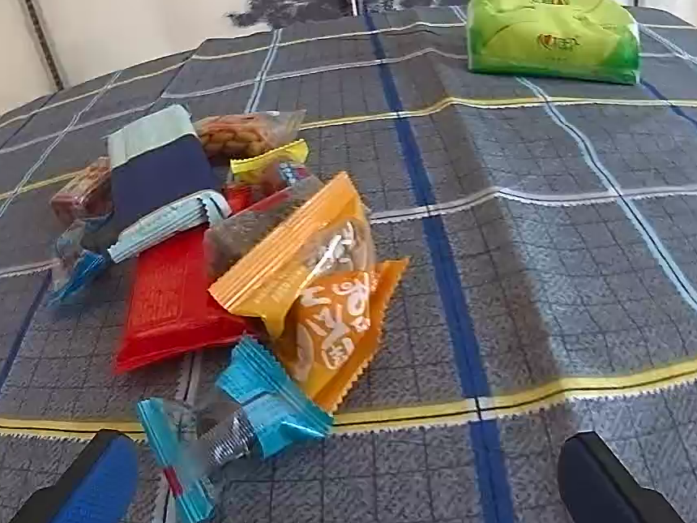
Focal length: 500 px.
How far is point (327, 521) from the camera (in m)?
0.14
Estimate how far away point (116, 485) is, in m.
0.09
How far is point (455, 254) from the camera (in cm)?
21.1
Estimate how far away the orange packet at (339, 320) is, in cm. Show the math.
Actual size ≈ 3.1 cm
Opposite edges: (297, 297), (379, 342)
Size in the image = sqrt((379 - 297)^2 + (342 - 297)^2) = 94 px
Distance from the camera = focal length * actual size / size in the image = 500 * 3.1 / 94 = 16.5 cm
